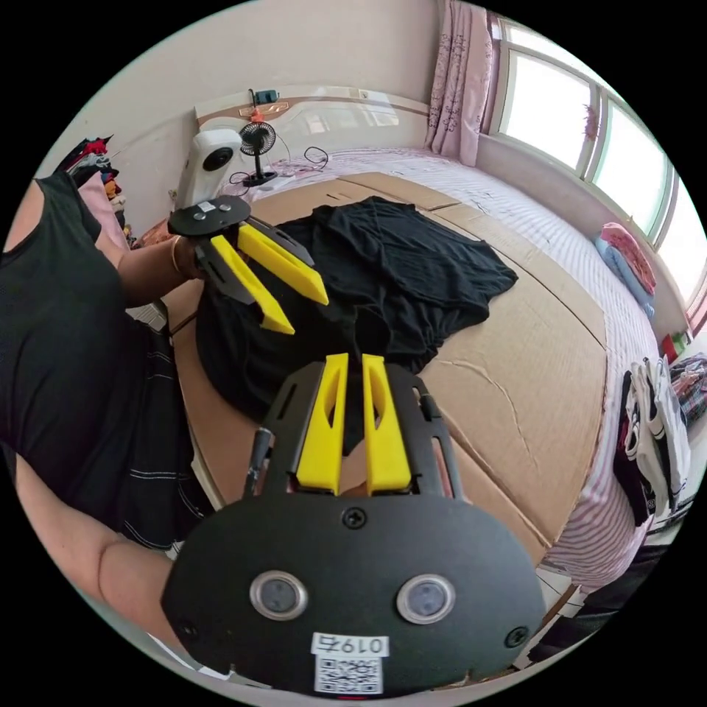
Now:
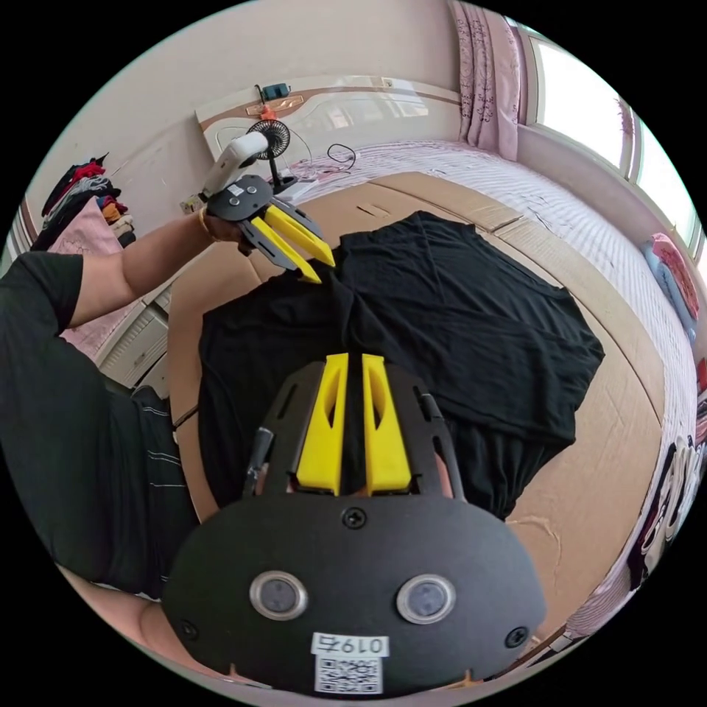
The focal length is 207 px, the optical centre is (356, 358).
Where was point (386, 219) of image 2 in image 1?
[347, 201]
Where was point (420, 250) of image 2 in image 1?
[370, 218]
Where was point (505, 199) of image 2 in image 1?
[451, 193]
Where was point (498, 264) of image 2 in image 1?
[428, 226]
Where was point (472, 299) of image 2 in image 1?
[403, 241]
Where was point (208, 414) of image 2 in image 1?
[205, 312]
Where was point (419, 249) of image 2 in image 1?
[369, 217]
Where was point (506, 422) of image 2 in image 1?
[426, 297]
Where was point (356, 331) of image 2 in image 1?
[322, 253]
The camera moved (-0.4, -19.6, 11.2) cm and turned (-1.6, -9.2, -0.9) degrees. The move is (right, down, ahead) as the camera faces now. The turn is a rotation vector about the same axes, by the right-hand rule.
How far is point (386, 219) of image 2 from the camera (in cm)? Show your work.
In image 1: (347, 201)
Lens distortion: too large to triangulate
Depth by eye ≈ 48.4 cm
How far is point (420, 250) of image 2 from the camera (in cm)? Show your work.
In image 1: (370, 218)
Lens distortion: too large to triangulate
Depth by eye ≈ 38.0 cm
